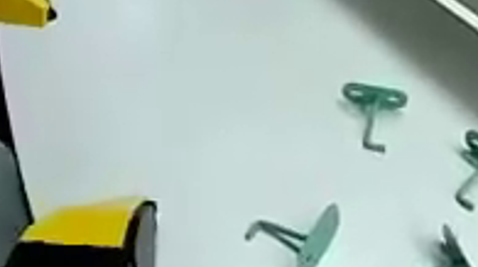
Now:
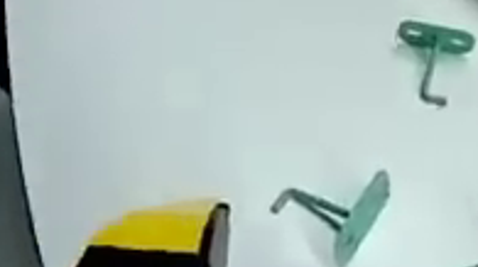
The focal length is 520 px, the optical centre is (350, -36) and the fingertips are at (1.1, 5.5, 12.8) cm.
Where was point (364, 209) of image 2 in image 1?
[318, 235]
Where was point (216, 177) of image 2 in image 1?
[195, 211]
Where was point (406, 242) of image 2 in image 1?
[354, 260]
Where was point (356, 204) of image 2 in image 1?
[312, 231]
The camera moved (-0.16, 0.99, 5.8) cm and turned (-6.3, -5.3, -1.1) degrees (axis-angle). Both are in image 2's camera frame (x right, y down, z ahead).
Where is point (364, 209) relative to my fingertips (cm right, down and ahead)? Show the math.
In image 1: (318, 235)
Lens distortion: too large to triangulate
Estimated depth ~ 19.8 cm
Right of the camera ~ 0.6 cm
Down from the camera ~ 10.2 cm
Offset = (right, down, depth) - fingertips = (0.6, 10.2, 19.8) - (1.1, 5.5, 12.8) = (-0.5, 4.7, 7.0) cm
Between the fingers? no
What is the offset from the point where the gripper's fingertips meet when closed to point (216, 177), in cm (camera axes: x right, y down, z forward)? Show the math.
In image 1: (195, 211)
Lens distortion: too large to triangulate
Estimated depth ~ 22.3 cm
Right of the camera ~ -6.2 cm
Down from the camera ~ 10.0 cm
Offset = (right, down, depth) - fingertips = (-6.2, 10.0, 22.3) - (1.1, 5.5, 12.8) = (-7.3, 4.5, 9.5) cm
Between the fingers? no
